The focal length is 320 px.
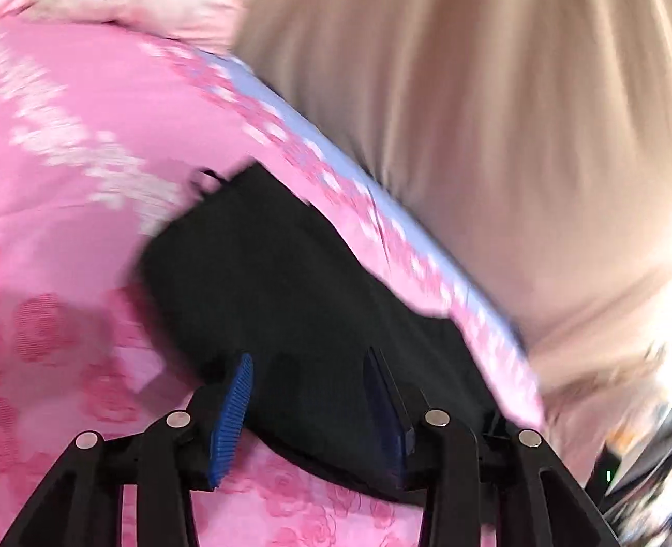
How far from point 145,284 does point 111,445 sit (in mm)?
120

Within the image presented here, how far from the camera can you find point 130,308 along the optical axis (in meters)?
0.146

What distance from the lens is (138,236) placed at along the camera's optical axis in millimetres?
173

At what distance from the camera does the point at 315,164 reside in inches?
17.41

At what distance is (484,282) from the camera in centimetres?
67.3

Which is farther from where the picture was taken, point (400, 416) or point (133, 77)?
point (133, 77)

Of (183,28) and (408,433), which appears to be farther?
(183,28)

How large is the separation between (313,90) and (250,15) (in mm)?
189

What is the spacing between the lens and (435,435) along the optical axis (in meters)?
0.069

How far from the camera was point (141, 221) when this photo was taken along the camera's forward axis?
180 mm

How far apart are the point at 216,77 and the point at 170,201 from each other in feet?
0.957

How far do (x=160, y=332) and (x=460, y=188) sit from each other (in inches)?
20.25

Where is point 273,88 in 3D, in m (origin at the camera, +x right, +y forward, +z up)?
(-0.106, 0.501, 0.336)

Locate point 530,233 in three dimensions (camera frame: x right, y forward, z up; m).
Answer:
(0.368, 0.518, 0.075)

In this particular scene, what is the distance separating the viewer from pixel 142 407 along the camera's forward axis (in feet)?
0.400

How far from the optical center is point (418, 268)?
52.7cm

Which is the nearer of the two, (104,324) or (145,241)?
(104,324)
